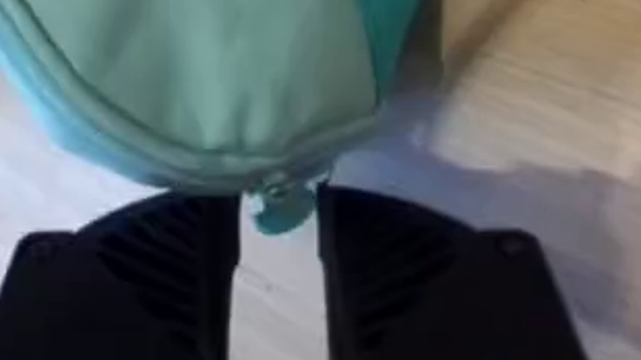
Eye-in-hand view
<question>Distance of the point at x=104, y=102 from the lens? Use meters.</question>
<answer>It's 0.172 meters away.</answer>
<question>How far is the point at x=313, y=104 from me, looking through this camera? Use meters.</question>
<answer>0.188 meters from the camera.</answer>
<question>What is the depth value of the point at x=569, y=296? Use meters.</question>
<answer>That's 0.208 meters.</answer>
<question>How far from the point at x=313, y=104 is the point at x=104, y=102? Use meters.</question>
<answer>Roughly 0.051 meters.</answer>
